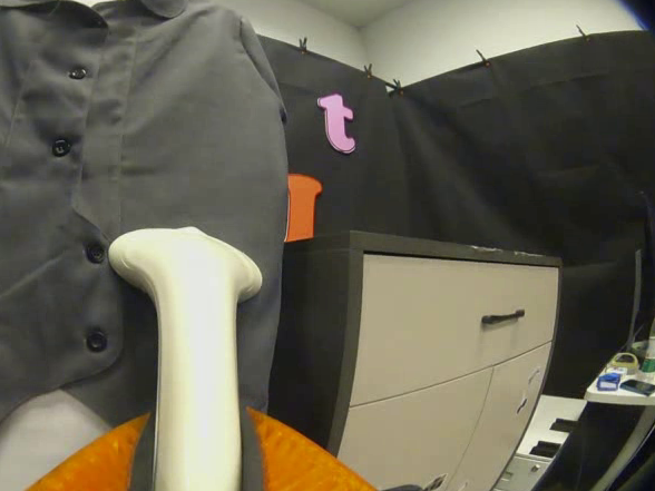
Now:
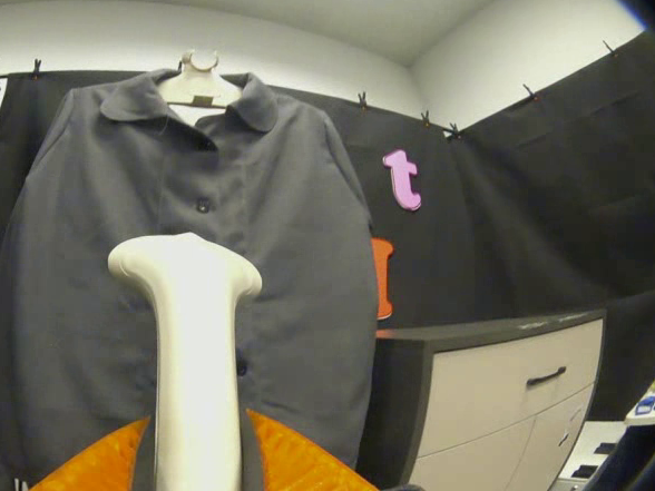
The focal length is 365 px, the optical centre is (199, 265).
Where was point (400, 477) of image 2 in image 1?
[330, 428]
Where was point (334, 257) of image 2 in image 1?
[232, 138]
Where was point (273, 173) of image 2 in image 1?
[168, 51]
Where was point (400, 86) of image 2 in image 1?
[348, 43]
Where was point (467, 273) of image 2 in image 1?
[400, 224]
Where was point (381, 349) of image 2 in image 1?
[292, 256]
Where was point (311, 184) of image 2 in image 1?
[213, 65]
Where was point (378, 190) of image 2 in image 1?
[307, 126]
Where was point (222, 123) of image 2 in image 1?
[120, 7]
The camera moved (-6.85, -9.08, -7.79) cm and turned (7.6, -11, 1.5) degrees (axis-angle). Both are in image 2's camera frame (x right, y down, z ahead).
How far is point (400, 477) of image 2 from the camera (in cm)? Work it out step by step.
Match in image 1: (330, 428)
Lens distortion: too large to triangulate
Depth: about 31.0 cm
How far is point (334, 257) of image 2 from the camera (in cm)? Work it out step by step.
Match in image 1: (232, 138)
Lens distortion: too large to triangulate
Depth: about 42.7 cm
